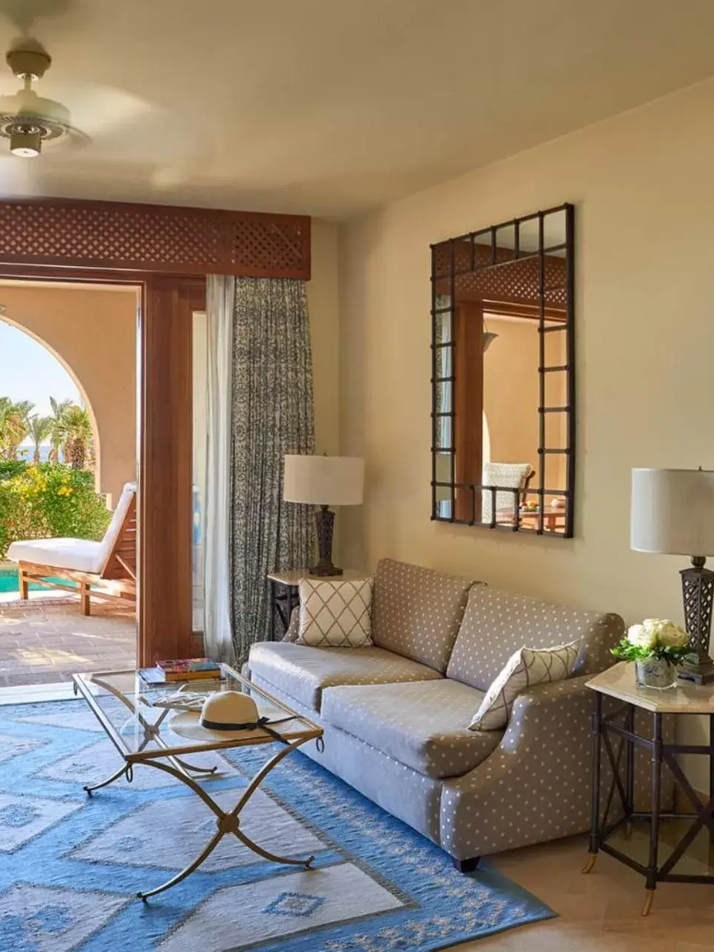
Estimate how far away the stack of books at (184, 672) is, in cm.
380.7
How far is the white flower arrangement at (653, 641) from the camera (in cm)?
303.7
